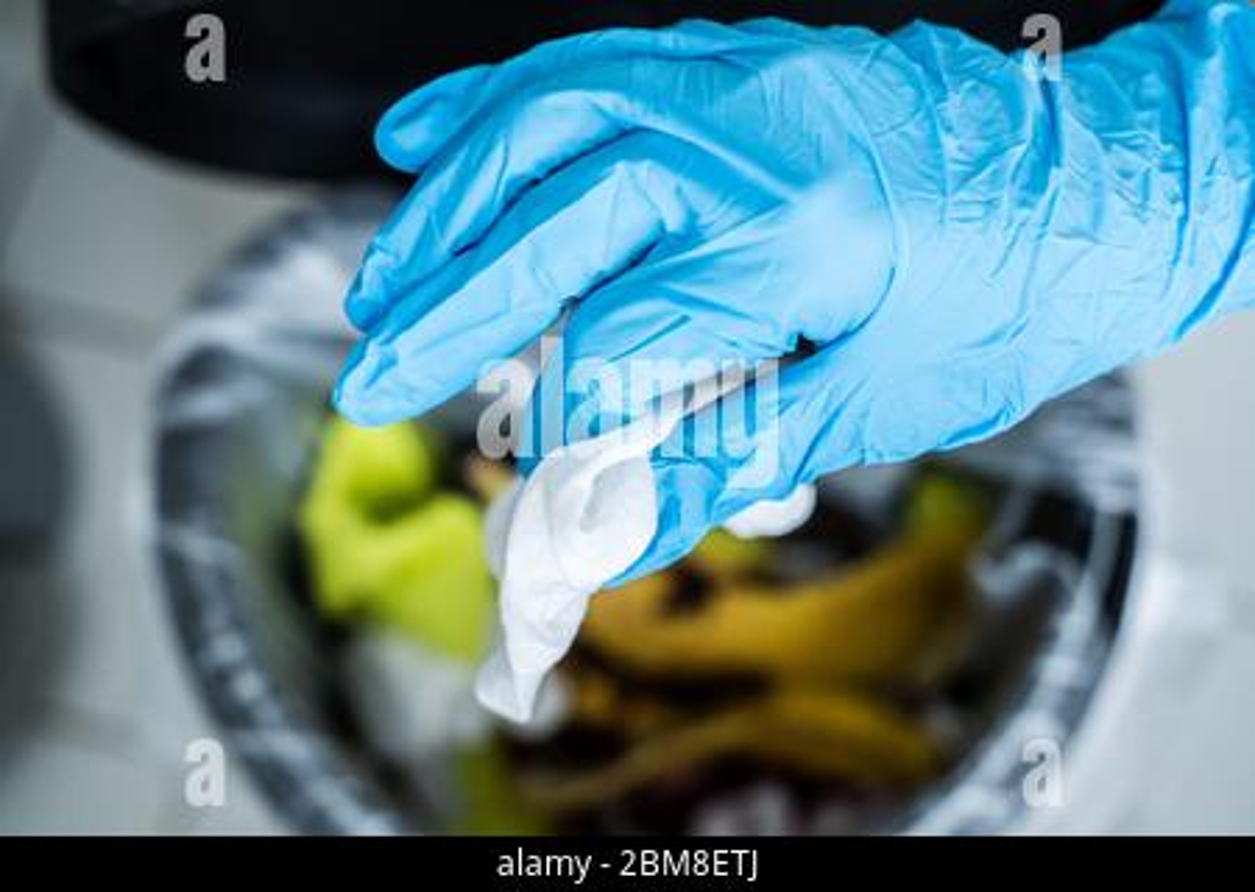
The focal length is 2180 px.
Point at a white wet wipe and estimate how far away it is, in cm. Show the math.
Location: (581, 547)
Edges: (475, 692), (681, 411)
Apparent span = √((681 − 475)² + (692 − 411)²) = 348 px
Real span ≈ 7.8 cm
Distance from the camera = focal length × real span ÷ apparent span = 2180 × 7.8 ÷ 348 = 48.9 cm
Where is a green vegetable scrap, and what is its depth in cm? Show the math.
Location: (397, 539)
Edges: (327, 427), (469, 659)
Apparent span = √((469 − 327)² + (659 − 427)²) = 272 px
Real span ≈ 8.1 cm
Distance from the camera = focal length × real span ÷ apparent span = 2180 × 8.1 ÷ 272 = 64.9 cm
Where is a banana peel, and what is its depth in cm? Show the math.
Location: (759, 740)
Edges: (520, 784), (921, 728)
Apparent span = √((921 − 520)² + (784 − 728)²) = 405 px
Real span ≈ 12.0 cm
Distance from the camera = focal length × real span ÷ apparent span = 2180 × 12.0 ÷ 405 = 64.6 cm
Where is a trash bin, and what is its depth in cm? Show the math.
Location: (288, 642)
Edges: (154, 500), (1116, 617)
Apparent span = √((1116 − 154)² + (617 − 500)²) = 969 px
Real span ≈ 27.4 cm
Distance from the camera = focal length × real span ÷ apparent span = 2180 × 27.4 ÷ 969 = 61.6 cm
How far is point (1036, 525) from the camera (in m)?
0.62
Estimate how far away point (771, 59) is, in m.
0.48
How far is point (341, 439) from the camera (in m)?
0.65
